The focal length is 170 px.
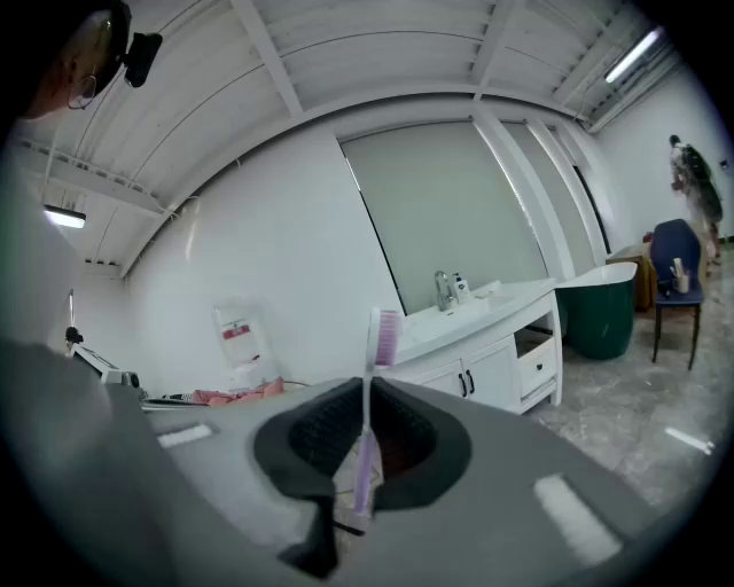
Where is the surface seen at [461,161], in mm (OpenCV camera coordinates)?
(896, -1297, 1331)

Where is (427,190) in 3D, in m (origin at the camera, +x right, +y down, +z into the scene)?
(0.493, -0.884, 1.321)

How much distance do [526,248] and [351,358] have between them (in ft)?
6.074

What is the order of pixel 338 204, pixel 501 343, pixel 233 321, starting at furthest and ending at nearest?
pixel 338 204, pixel 233 321, pixel 501 343

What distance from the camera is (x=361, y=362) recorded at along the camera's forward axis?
115.8 cm

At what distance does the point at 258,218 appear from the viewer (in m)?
1.223

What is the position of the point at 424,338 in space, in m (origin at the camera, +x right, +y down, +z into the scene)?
(0.238, 0.194, 0.716)

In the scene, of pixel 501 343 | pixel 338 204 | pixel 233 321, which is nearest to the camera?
pixel 501 343

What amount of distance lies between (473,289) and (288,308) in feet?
4.715

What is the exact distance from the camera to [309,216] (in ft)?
3.942

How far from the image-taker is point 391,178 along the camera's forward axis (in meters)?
1.332

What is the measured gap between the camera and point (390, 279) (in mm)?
1162

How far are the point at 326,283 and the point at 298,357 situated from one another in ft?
1.897

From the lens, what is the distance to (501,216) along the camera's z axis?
1.302 meters

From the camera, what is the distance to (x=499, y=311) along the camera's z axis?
650 millimetres

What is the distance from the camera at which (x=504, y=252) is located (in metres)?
1.289

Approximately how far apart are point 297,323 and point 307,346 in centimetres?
18.1

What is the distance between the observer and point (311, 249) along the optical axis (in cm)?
119.3

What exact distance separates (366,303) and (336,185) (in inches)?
36.86

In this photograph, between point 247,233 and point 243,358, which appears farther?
point 247,233

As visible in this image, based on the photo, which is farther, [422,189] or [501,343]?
[422,189]

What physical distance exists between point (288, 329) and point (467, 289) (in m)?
1.286

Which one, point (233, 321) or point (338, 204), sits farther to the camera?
point (338, 204)
